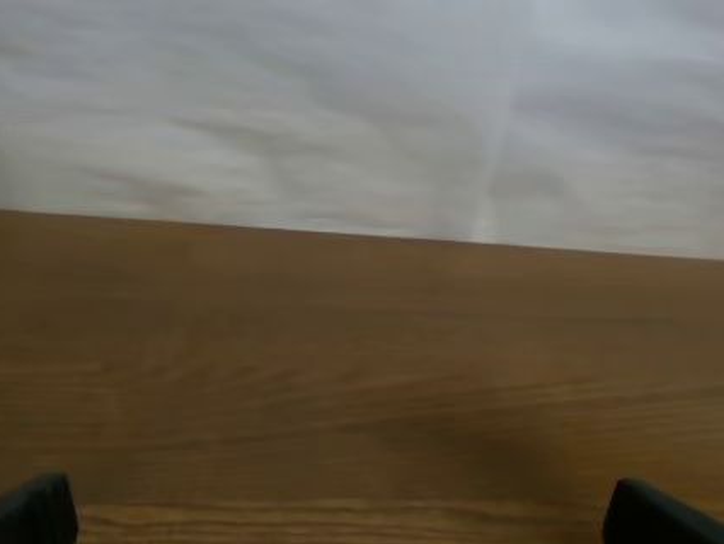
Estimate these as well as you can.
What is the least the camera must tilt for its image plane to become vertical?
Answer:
26 degrees
